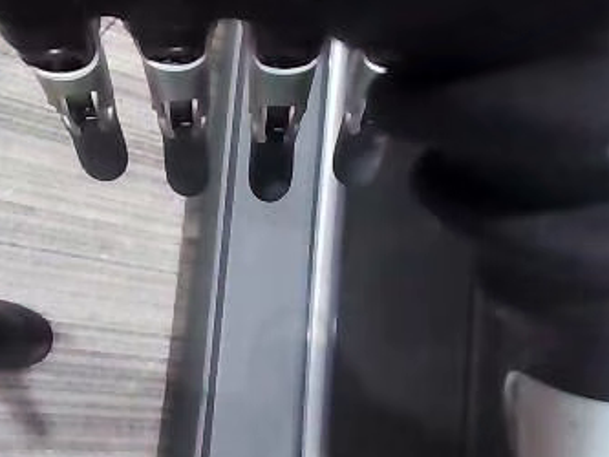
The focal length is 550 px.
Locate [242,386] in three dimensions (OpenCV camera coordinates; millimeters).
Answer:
(-55, 141, 478)

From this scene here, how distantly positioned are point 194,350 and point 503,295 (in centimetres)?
46.8

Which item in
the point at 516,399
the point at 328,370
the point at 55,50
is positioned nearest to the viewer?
the point at 516,399

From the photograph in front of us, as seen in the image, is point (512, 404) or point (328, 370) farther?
point (328, 370)

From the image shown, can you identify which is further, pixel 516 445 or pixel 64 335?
pixel 64 335

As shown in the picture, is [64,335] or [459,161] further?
[64,335]

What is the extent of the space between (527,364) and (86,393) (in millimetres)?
547

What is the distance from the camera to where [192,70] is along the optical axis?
0.128 m

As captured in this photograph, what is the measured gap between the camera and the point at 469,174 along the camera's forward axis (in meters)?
0.070

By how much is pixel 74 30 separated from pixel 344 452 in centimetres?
49.1

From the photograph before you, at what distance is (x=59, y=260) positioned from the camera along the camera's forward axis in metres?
0.555

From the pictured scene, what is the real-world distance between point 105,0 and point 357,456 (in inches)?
20.01

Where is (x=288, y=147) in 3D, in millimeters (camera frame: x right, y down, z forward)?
(-5, -22, 163)

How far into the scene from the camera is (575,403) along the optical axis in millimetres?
74

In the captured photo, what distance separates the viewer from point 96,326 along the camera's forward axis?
558 millimetres

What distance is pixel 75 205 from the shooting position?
57.8 centimetres

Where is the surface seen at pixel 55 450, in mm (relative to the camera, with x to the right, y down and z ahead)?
(-249, 221, 508)

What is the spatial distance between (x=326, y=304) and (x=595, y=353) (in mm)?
467

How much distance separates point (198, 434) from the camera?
45.3 cm

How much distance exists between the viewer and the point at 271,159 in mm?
165

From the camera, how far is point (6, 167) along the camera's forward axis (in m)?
0.552

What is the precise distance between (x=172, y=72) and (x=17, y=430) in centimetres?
50.3

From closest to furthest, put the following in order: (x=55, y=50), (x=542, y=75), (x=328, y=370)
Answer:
(x=542, y=75), (x=55, y=50), (x=328, y=370)
